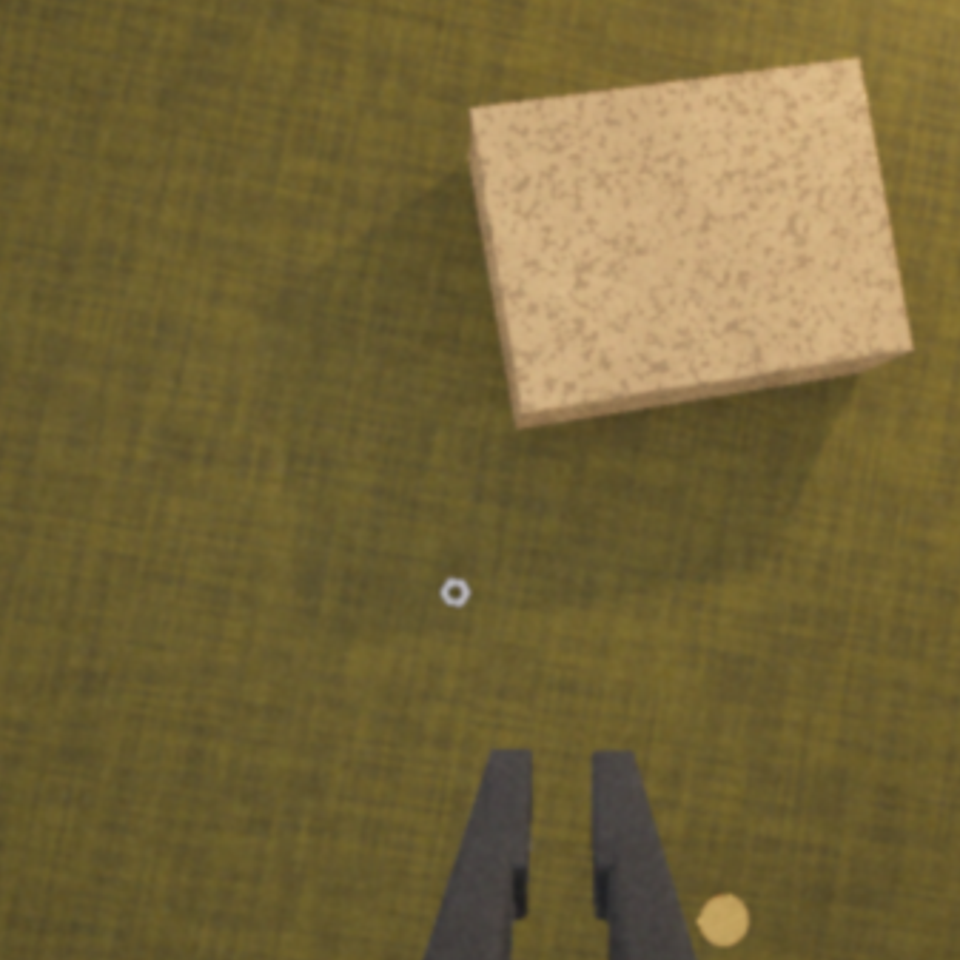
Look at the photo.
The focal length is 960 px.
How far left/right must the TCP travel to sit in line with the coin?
Roughly 0.07 meters to the right.
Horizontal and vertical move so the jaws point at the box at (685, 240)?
0.04 meters to the right and 0.02 meters up, roughly.
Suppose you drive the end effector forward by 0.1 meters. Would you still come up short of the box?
Yes.
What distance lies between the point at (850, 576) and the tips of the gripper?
The gap is 0.29 meters.
